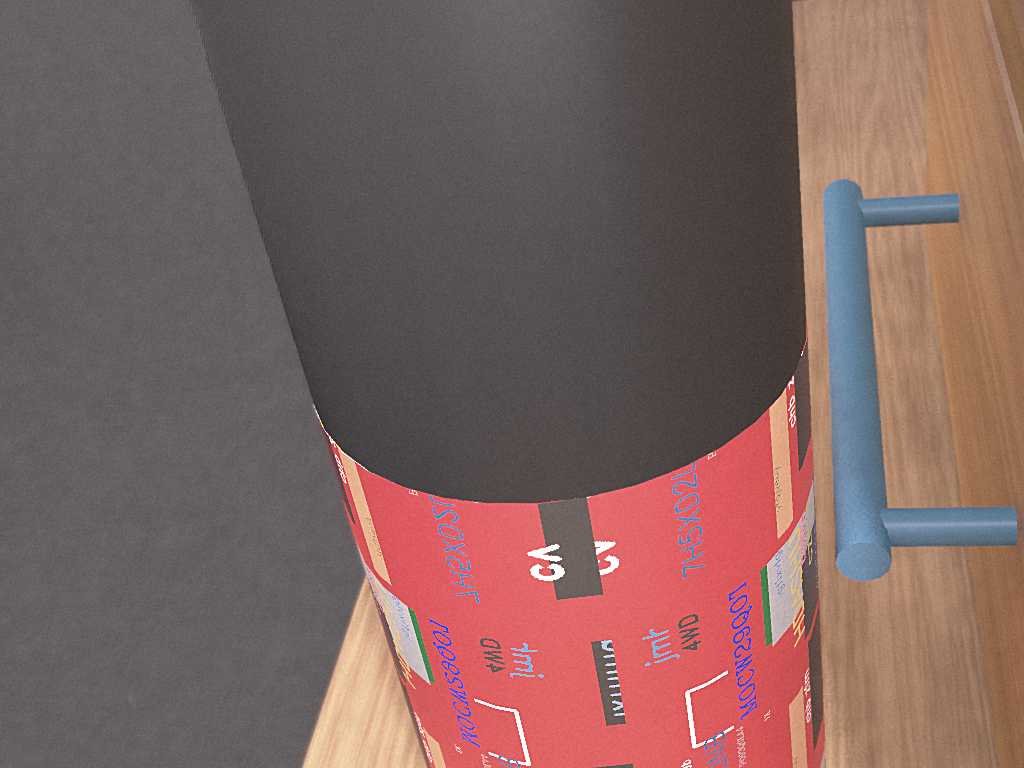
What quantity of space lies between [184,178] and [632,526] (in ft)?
8.062

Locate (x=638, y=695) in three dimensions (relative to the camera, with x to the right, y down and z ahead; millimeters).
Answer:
(22, 54, 243)

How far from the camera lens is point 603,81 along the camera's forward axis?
0.580ft

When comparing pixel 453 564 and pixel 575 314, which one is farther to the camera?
pixel 453 564

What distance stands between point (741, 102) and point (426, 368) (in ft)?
0.190

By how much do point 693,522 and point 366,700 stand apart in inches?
7.74

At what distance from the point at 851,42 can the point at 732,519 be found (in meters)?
0.501

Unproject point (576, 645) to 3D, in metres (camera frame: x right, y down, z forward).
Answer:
(0.011, 0.044, 0.235)

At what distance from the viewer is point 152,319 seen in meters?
2.192

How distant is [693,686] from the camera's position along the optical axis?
0.806 ft

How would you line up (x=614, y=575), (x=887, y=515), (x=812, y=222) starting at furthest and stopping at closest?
(x=812, y=222)
(x=887, y=515)
(x=614, y=575)

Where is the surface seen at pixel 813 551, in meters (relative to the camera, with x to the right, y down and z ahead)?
(0.056, 0.031, 0.264)

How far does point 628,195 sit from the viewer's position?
0.187 metres

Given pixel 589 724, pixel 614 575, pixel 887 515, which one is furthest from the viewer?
pixel 887 515

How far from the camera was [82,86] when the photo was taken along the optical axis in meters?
2.994

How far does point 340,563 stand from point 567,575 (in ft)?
4.859

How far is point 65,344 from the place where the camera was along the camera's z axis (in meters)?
2.175

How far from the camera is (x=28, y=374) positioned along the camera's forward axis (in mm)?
2123

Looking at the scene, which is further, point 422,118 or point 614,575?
point 614,575

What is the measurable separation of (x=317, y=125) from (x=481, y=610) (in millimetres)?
89

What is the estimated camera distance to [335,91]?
0.589ft

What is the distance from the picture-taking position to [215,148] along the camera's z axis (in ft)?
8.680

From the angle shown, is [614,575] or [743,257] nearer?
[743,257]
